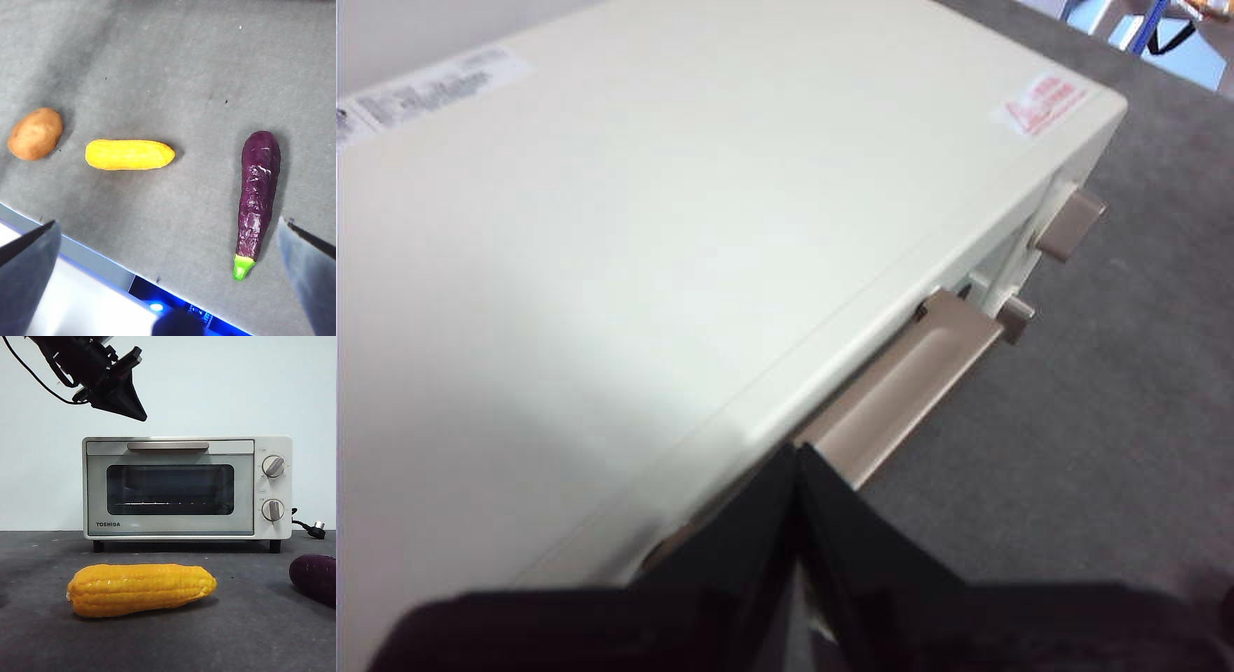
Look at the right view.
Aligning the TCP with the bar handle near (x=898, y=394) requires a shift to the right.
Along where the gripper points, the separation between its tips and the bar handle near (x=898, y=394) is 73 mm.
